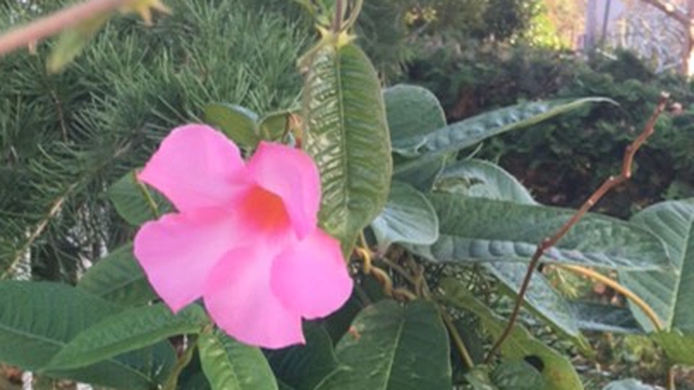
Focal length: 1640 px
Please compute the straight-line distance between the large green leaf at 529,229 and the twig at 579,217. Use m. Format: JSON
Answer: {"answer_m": 0.033}
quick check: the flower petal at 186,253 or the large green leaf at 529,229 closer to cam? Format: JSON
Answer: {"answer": "flower petal"}
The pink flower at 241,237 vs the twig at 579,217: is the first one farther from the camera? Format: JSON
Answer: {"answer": false}
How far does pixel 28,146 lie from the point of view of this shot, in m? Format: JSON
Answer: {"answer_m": 1.088}
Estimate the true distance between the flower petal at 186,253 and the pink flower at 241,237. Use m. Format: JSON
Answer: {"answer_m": 0.024}
